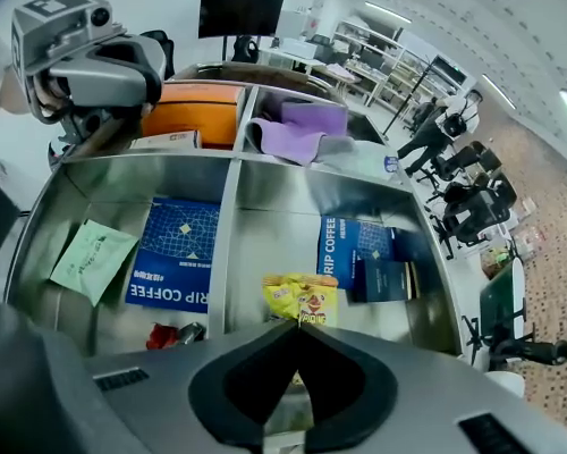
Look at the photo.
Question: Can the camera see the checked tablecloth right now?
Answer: no

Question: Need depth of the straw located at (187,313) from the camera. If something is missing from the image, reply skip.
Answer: skip

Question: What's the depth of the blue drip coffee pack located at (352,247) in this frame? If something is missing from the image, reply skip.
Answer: 20.4 centimetres

